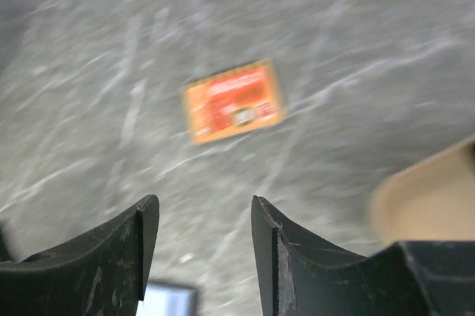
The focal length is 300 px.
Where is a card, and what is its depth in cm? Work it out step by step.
Pixel: (233, 106)
Edges: (186, 115), (279, 89)
Apparent size = sqrt((279 - 186)**2 + (115 - 89)**2) = 97 px
True size ~ 11.5 cm
Depth = focal length * true size / apparent size = 300 * 11.5 / 97 = 35.6 cm
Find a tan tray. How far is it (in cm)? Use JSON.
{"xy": [437, 202], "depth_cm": 28.6}
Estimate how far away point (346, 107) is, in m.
0.334
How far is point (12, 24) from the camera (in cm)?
50.1
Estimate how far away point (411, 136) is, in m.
0.311
